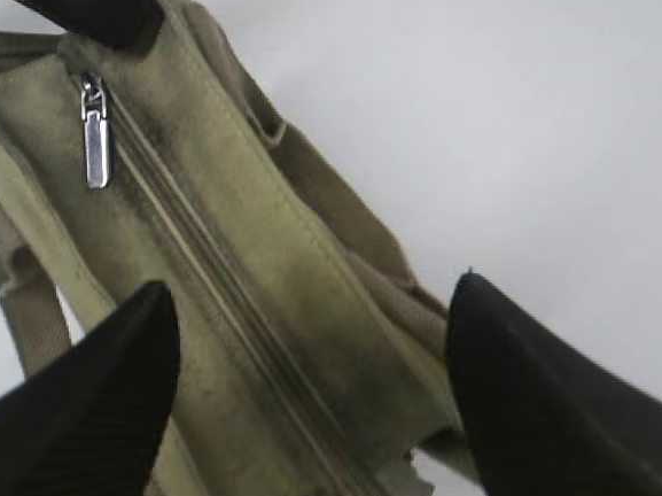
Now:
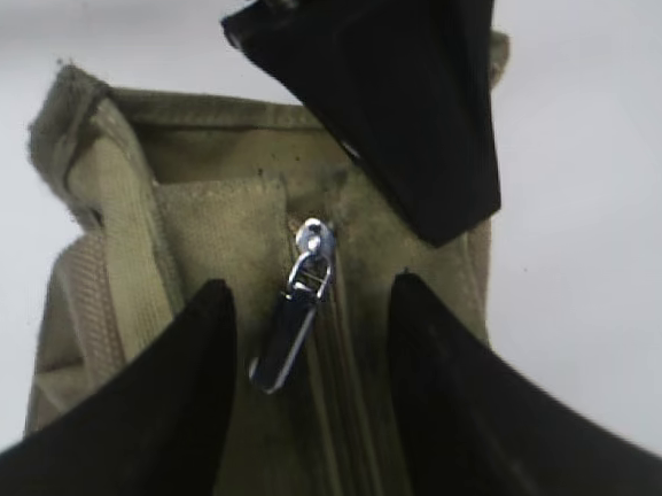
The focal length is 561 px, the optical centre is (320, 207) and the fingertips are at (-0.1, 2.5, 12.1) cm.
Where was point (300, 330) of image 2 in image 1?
[101, 137]
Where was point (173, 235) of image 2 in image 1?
out of view
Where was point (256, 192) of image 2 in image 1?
[42, 68]
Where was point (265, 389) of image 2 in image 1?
[99, 185]
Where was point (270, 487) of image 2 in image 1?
[125, 241]
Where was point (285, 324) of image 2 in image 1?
[92, 140]
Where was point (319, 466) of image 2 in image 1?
[153, 216]
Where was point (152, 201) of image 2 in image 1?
out of view
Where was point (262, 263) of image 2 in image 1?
[64, 111]
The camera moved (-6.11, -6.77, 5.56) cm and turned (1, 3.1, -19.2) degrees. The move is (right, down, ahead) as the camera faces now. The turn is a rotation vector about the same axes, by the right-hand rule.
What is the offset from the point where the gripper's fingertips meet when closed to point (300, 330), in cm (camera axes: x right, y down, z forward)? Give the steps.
Match in image 1: (101, 137)
Lens distortion: small
With the camera's turn undone = (101, 137) rotated by (-1, -3.1, 19.2) degrees = (101, 71)
Shift in y = 71 - 330 = -259 px
Pixels from centre = 71 - 207 = -136 px
Depth = (focal length * move down - pixels from centre * move ahead) / shift = (561 * (-6.77) - (-136) * 5.56) / (-259) = (-3797.97 - (-756.16)) / (-259) = -3041.81 / (-259) = 11.7 cm
Right of the camera = (x - centre x) * depth / focal length = (300 - 320) * 11.7 / 561 = -0.4 cm
Down from the camera = (y - centre y) * depth / focal length = (330 - 207) * 11.7 / 561 = 2.6 cm
From the fingertips = (right, down, depth) - fingertips = (-0.4, 2.6, 11.7) - (-0.1, 2.5, 12.1) = (-0.3, 0.1, -0.4) cm
Would closing now pinch that exact spot? yes
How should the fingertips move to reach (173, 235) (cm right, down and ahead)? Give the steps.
Match in image 1: out of view, so can't triangulate
Depth by eye: about 11.5 cm
Right of the camera = (x - centre x) * depth / focal length = (173 - 320) * 11.5 / 561 = -3.0 cm
Down from the camera = (y - centre y) * depth / focal length = (235 - 207) * 11.5 / 561 = 0.6 cm
From the fingertips = (right, down, depth) - fingertips = (-3.0, 0.6, 11.5) - (-0.1, 2.5, 12.1) = (-2.9, -1.9, -0.6) cm
Would closing now pinch that exact spot? no
